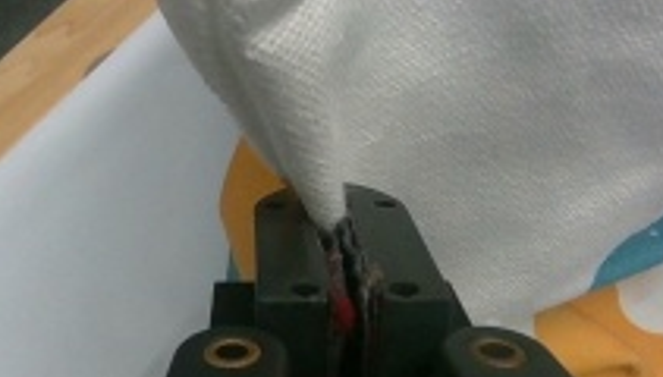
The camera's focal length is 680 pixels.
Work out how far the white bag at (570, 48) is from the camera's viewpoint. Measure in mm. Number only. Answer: 147
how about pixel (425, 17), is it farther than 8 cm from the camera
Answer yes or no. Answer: yes
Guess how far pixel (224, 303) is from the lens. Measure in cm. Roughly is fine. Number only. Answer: 9
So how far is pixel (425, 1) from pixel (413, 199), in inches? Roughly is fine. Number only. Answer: 2
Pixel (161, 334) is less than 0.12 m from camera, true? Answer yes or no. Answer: no
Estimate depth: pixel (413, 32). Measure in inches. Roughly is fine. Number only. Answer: 5
